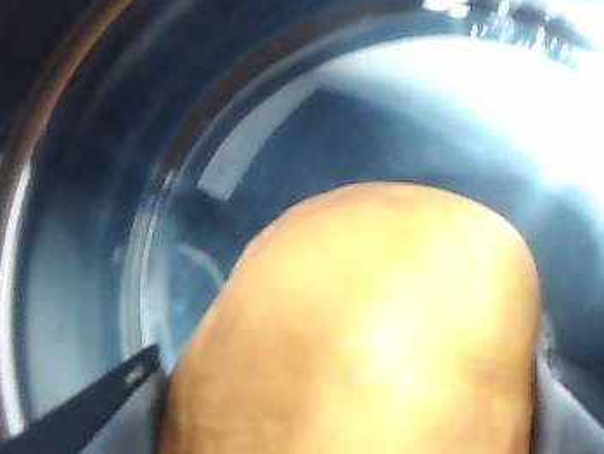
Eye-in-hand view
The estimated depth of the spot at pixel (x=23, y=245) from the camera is 16.7 centimeters.
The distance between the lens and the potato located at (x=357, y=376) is 10.5 centimeters.
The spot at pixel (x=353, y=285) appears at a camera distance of 10.9 centimeters.
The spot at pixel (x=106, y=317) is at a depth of 17.5 centimeters.
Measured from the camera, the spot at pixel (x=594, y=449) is 10.6 centimeters away.
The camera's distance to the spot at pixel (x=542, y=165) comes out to 16.6 centimeters.
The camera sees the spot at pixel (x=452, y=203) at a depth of 12.1 centimeters.
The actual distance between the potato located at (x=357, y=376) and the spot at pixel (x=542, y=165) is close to 8.2 centimeters.
